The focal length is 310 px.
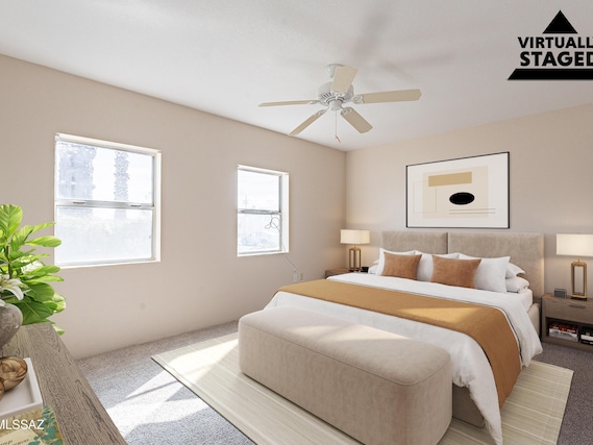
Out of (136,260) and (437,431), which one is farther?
(136,260)

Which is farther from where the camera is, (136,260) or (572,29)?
(136,260)

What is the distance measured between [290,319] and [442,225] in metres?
3.05

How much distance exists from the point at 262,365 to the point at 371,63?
2.56 m

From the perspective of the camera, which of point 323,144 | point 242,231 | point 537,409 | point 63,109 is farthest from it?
point 323,144

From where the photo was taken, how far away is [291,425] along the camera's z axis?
6.47ft

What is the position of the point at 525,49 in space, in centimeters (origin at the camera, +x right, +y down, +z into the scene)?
(173, -131, 245)

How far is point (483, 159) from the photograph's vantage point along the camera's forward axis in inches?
165

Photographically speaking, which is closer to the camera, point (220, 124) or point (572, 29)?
point (572, 29)

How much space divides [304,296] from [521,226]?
9.52 feet

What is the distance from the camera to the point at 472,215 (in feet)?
14.1

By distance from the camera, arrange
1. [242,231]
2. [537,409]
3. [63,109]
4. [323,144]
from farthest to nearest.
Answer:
[323,144] → [242,231] → [63,109] → [537,409]

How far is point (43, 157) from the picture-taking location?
265 cm

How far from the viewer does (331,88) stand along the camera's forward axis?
7.52 ft

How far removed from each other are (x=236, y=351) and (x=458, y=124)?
12.7 ft

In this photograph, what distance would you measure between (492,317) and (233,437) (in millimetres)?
1999

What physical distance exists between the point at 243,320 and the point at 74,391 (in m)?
1.86

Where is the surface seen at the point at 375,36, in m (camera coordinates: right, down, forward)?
(0.56, -1.32, 2.25)

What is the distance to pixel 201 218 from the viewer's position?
3711 mm

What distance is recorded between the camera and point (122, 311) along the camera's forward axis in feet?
10.1

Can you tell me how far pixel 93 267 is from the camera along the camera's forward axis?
9.56ft

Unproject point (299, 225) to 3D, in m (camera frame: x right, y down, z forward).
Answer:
(0.04, 0.05, 4.93)

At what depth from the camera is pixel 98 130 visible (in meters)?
2.94
